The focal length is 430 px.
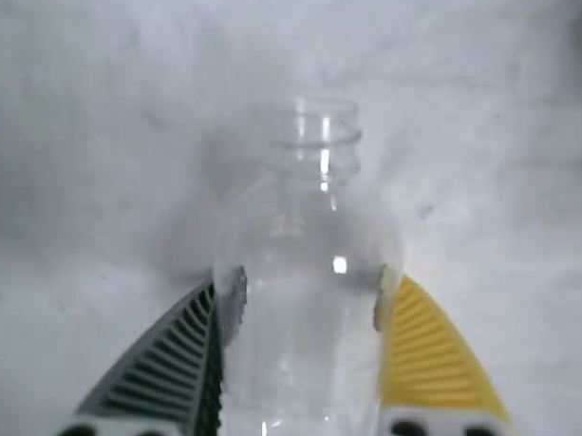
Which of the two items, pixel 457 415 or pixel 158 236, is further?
pixel 158 236

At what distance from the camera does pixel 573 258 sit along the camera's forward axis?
0.12 metres

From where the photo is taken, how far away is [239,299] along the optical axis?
0.442 feet

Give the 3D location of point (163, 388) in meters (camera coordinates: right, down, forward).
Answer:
(-0.028, 0.038, 0.096)

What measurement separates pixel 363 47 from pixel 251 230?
6.2cm

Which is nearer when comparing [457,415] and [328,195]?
[457,415]

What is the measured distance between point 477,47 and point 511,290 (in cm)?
6.9

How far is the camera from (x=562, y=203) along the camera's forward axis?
0.12 meters

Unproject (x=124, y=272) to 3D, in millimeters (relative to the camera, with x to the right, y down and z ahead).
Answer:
(-48, 16, 125)

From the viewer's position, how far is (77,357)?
0.14 metres

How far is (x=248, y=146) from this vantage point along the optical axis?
0.369ft

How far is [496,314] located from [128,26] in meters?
0.13

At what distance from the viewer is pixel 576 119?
10.9cm

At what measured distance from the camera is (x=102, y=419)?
0.283 feet

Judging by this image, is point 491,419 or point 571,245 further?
point 571,245

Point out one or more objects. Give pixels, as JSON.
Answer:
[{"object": "open-necked clear bottle", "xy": [316, 207]}]

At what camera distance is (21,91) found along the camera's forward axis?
10.7cm

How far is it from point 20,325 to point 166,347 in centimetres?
5.6
